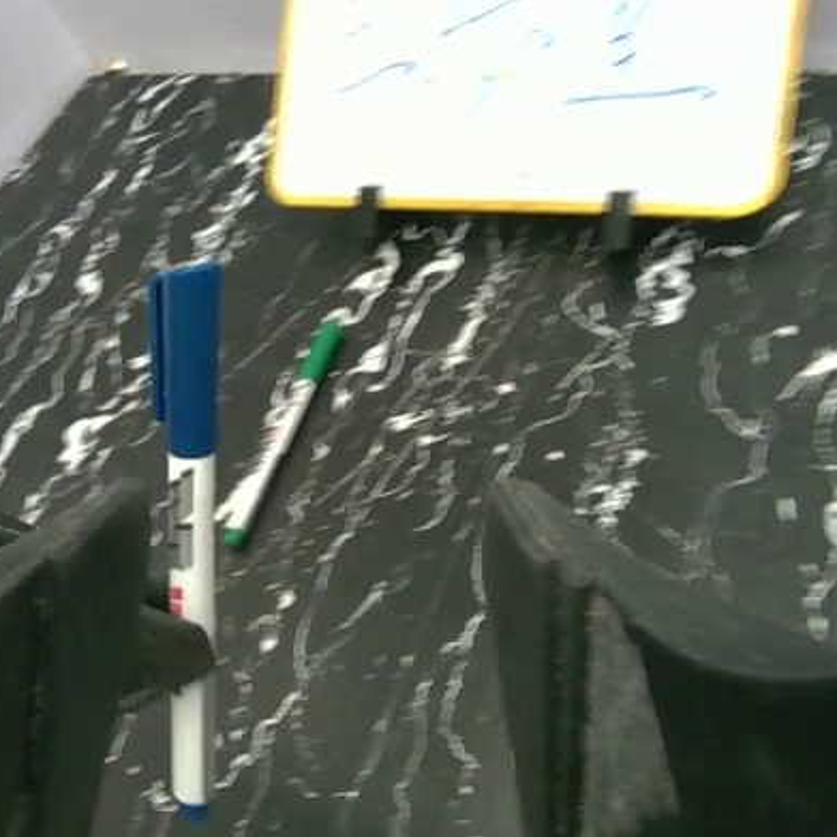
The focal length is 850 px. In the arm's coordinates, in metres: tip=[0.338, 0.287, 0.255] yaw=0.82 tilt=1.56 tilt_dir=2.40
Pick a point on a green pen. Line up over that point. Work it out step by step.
Green pen: pixel (326, 343)
Spot straight below the gripper: (539, 799)
Gap right in the picture: about -0.082 m
Gap up in the picture: about 0.245 m
Picture right, in the arm's axes = (cos(yaw), sin(yaw)) = (cos(0.82), sin(0.82)) = (0.682, 0.731)
Picture up, in the arm's axes = (-sin(yaw), cos(yaw)) = (-0.731, 0.682)
Move = gap right * picture right + gap up * picture up = -0.082 * (0.682, 0.731) + 0.245 * (-0.731, 0.682) = (-0.235, 0.107) m
Target = tip + move = (0.338, 0.287) + (-0.235, 0.107) = (0.103, 0.394) m
Distance to move = sqrt((-0.235)^2 + 0.107^2) = 0.258 m
Lined up already (within 0.02 m)? 0.258 >= 0.02, so no
